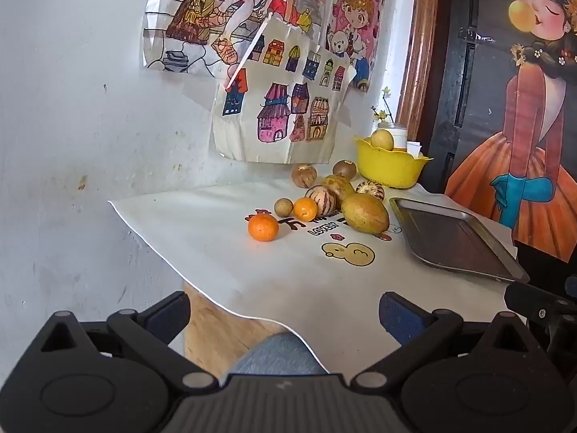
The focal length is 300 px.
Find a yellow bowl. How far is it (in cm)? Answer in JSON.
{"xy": [396, 169], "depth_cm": 67.4}
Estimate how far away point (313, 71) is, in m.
0.549
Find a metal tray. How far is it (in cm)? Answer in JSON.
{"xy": [446, 238], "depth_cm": 45.1}
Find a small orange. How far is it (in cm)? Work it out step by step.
Pixel: (262, 225)
Opposite edges: (247, 227), (279, 227)
Span in pixels = 279 - 247 = 32 px
Physical span: about 3.4 cm
Depth = focal length * physical span / span in pixels = 300 * 3.4 / 32 = 31.9 cm
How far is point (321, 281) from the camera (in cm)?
27.5
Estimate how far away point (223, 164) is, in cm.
48.2
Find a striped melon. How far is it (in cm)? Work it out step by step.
Pixel: (320, 195)
Opposite edges: (314, 185), (331, 214)
Span in pixels = sqrt((331 - 314)^2 + (214 - 185)^2) = 34 px
Physical span: about 4.9 cm
Depth = focal length * physical span / span in pixels = 300 * 4.9 / 34 = 43.2 cm
